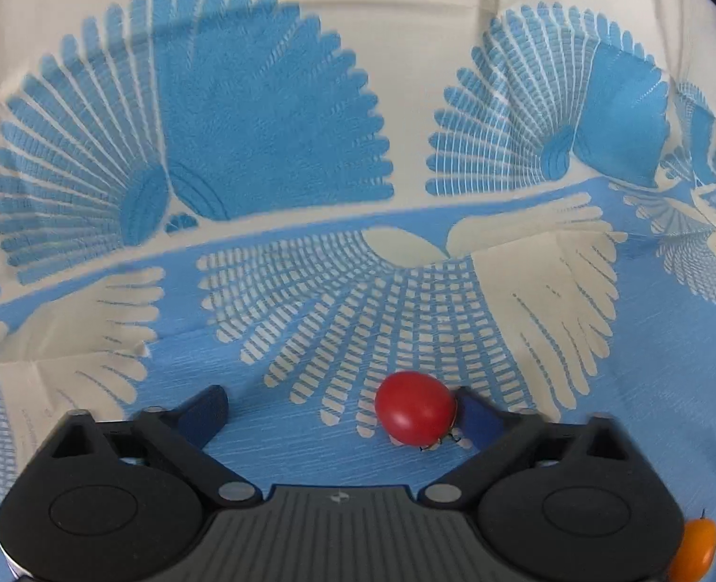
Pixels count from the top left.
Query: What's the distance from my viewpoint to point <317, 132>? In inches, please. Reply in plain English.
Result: Point <317, 132> is at a depth of 7.4 in.
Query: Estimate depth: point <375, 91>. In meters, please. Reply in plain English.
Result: Measured from the camera, point <375, 91> is 0.182 m away.
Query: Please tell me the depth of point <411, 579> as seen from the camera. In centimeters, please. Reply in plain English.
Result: Relative to the camera, point <411, 579> sits at a depth of 3.8 cm.
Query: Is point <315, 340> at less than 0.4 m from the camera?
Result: Yes
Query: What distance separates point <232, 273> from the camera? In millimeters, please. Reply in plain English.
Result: Point <232, 273> is at a depth of 190 mm.
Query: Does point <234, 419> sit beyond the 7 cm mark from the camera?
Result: Yes
